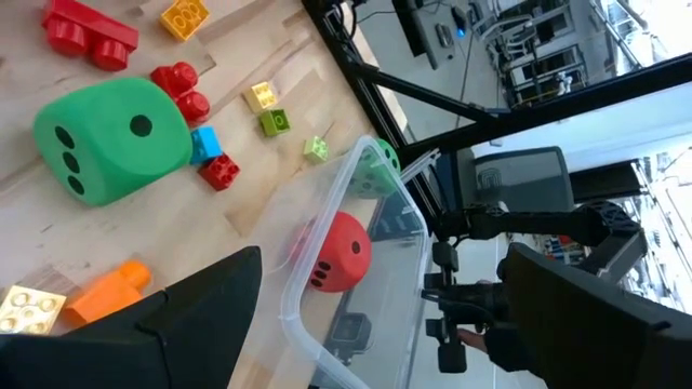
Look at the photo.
Query: When passing the red block at (220, 172) over to the green die at (111, 133), does the object travel rightward in the photo?
Result: No.
Query: If the camera moved only as far as the red block at (220, 172) is away, would it still fall short of the green die at (111, 133)?
Result: No.
Query: Suppose the image is mirrored so that its top and bottom trade places. Is the green die at (111, 133) then on the right or left side?
Result: Left.
Query: In a depth map from this camera where larger values mean farther, would the red block at (220, 172) have a larger value than the green die at (111, 133)?
Result: Yes.
